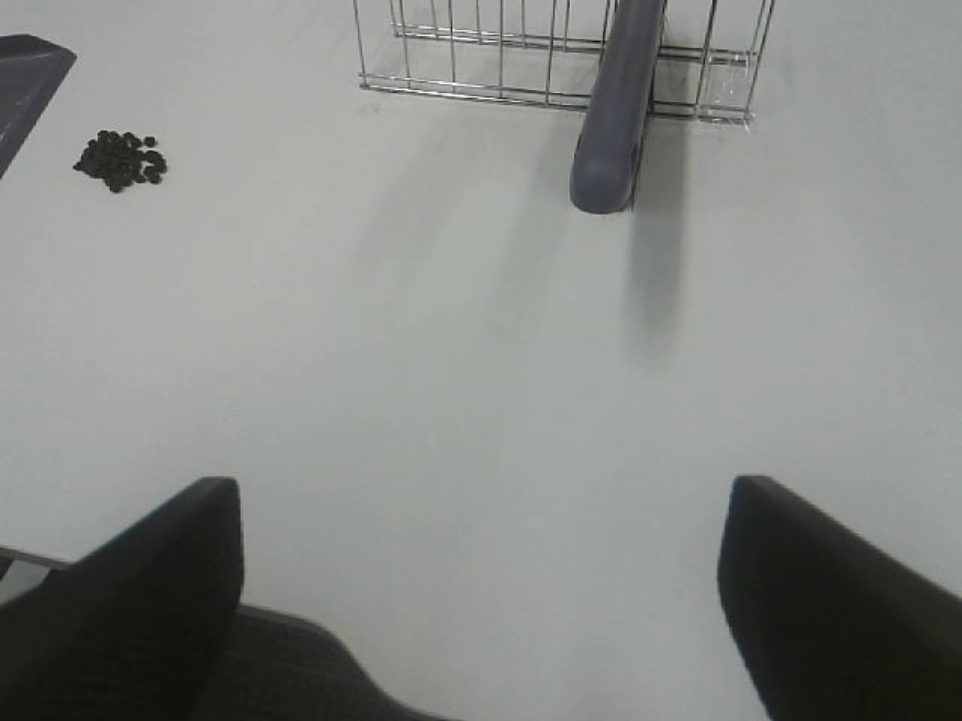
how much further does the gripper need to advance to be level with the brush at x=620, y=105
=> Roughly 10.2in.
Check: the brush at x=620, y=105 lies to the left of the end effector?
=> No.
